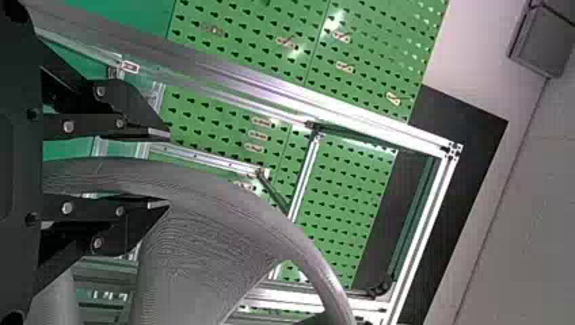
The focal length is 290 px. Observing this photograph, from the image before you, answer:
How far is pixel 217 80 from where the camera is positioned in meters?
0.234

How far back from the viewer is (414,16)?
120.0cm

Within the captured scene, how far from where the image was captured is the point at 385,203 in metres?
1.352

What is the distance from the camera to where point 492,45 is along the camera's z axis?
4.728 ft

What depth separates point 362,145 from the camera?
1.226 metres

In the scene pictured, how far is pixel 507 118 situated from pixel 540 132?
0.199 meters

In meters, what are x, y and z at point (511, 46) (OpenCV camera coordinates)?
(1.144, -0.600, 1.473)

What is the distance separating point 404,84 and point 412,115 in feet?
0.577

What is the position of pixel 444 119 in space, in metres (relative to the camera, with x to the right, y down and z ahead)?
(0.757, -0.215, 1.399)

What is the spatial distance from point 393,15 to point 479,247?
1.331m

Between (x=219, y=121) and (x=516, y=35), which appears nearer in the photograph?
(x=219, y=121)

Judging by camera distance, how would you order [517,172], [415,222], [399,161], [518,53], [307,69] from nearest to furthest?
[415,222], [307,69], [399,161], [518,53], [517,172]

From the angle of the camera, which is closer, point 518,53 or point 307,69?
point 307,69

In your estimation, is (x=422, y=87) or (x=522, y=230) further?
(x=522, y=230)

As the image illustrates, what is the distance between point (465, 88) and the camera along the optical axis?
1.436m

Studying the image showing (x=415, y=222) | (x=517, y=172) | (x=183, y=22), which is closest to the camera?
(x=415, y=222)

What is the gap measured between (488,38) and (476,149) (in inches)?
21.61

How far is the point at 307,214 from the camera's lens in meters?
1.203

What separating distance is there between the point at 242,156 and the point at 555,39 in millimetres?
1724

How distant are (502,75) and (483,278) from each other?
1105 mm

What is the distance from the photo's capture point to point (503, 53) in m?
1.466

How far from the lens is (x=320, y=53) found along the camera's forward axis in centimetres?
111.3

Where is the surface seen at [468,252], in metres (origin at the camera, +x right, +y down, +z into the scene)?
(1.011, 0.490, 1.615)
